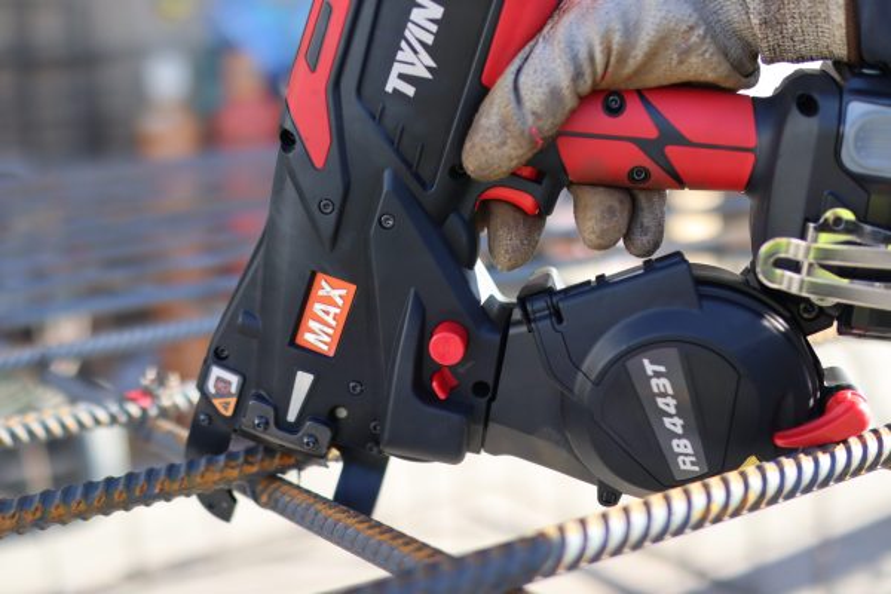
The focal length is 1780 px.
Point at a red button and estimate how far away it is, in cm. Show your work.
Pixel: (830, 422)
Opposite edges: (777, 446), (867, 404)
Apparent size = sqrt((867 - 777)^2 + (446 - 404)^2) = 99 px
Physical size: about 4.7 cm
Distance = focal length * physical size / apparent size = 1780 * 4.7 / 99 = 84.5 cm
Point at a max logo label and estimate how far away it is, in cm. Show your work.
Pixel: (325, 314)
Opposite edges: (314, 351), (336, 278)
Apparent size = sqrt((336 - 314)^2 + (351 - 278)^2) = 76 px
Physical size: about 3.9 cm
Distance = focal length * physical size / apparent size = 1780 * 3.9 / 76 = 91.3 cm
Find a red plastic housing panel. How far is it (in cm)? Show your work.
Pixel: (663, 140)
Opposite edges: (557, 143), (756, 138)
Apparent size = sqrt((756 - 557)^2 + (143 - 138)^2) = 199 px
Physical size: about 9.7 cm
Distance = focal length * physical size / apparent size = 1780 * 9.7 / 199 = 86.8 cm
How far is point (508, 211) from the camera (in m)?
0.912
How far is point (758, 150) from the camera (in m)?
0.861
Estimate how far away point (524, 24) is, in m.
0.875
